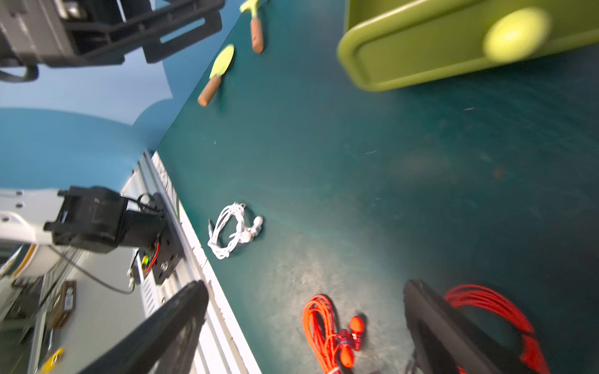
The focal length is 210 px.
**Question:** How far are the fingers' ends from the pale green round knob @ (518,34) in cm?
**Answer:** 17.3 centimetres.

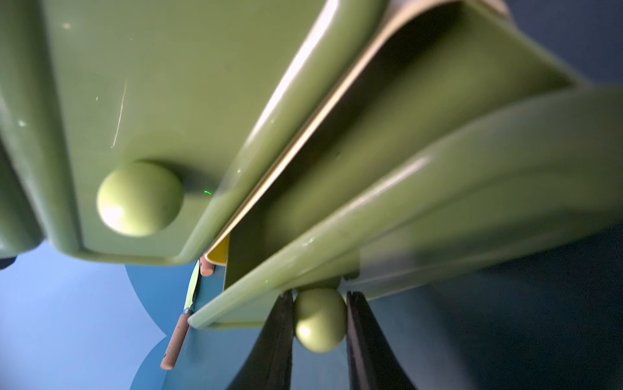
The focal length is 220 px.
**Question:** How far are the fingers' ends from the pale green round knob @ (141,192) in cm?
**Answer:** 7.7 centimetres.

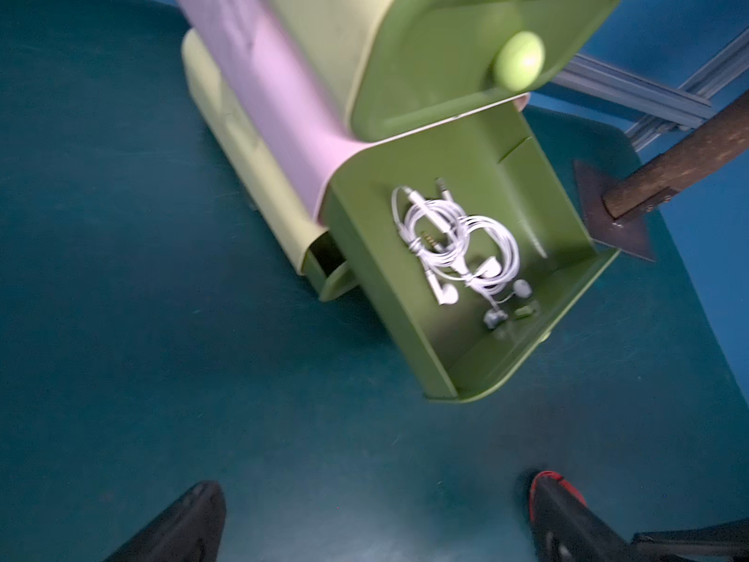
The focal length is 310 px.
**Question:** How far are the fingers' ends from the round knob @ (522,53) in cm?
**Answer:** 18.3 centimetres.

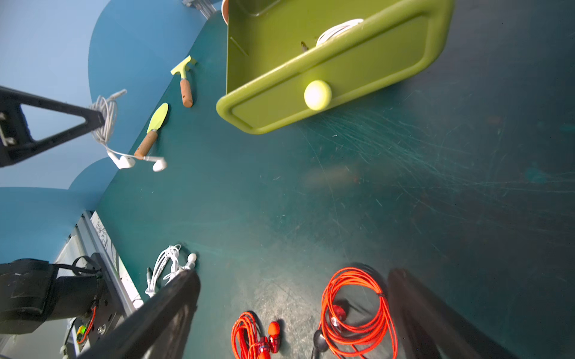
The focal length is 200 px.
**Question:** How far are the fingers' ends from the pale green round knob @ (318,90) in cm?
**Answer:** 14.2 centimetres.

